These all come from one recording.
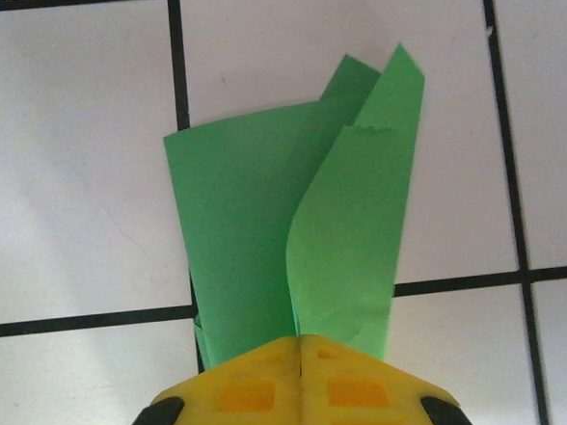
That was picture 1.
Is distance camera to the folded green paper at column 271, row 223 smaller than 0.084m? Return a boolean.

False

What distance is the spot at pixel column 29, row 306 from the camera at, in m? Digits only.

0.114

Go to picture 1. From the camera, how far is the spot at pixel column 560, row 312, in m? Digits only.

0.114

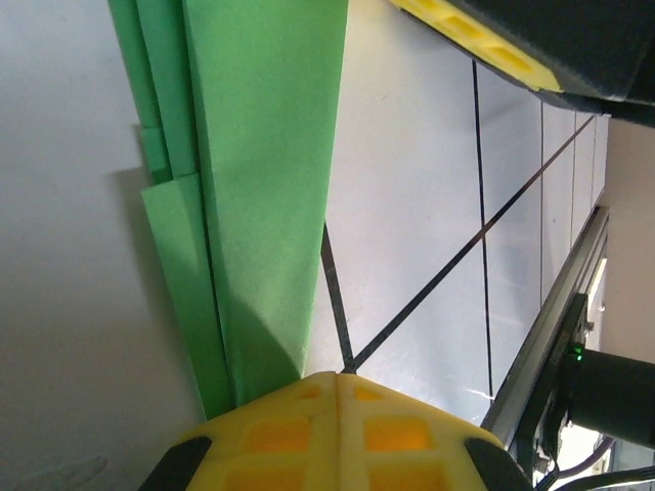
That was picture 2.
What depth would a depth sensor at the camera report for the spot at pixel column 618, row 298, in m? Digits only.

0.580

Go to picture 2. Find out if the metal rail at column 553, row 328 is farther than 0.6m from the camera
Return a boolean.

False

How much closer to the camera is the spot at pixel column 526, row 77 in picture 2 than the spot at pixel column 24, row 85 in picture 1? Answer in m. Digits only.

0.033

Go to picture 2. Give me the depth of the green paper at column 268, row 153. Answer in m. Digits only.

0.076

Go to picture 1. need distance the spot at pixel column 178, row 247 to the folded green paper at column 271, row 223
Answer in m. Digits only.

0.029

